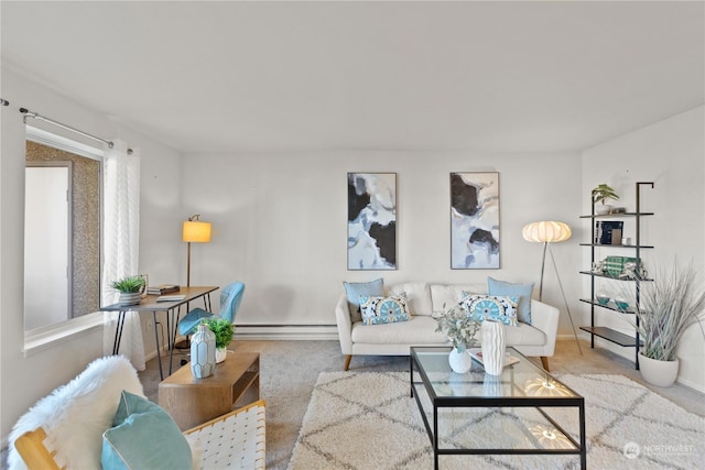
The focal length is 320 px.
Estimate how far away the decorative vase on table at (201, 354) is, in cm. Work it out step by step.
Edges: (203, 322), (203, 379)
Physical span ≈ 34.9 cm
Span in the image = 379 − 322 = 57 px
Distance = focal length × physical span / span in the image = 320 × 34.9 / 57 = 195.9 cm
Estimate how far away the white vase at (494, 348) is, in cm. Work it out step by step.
Edges: (493, 321), (493, 376)
Physical span ≈ 37.2 cm
Span in the image = 376 − 321 = 55 px
Distance = focal length × physical span / span in the image = 320 × 37.2 / 55 = 216.4 cm
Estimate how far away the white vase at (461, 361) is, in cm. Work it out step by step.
Edges: (456, 348), (456, 373)
Physical span ≈ 17.6 cm
Span in the image = 373 − 348 = 25 px
Distance = focal length × physical span / span in the image = 320 × 17.6 / 25 = 225.3 cm
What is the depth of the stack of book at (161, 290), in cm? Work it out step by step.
Edges: (147, 291), (179, 288)
Physical span ≈ 33.3 cm
Span in the image = √((179 − 147)² + (291 − 288)²) = 32 px
Distance = focal length × physical span / span in the image = 320 × 33.3 / 32 = 333.0 cm
